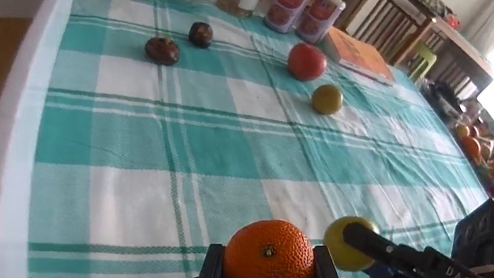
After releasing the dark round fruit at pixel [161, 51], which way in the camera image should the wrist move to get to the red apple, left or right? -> right
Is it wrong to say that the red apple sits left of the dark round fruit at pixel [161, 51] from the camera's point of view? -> yes
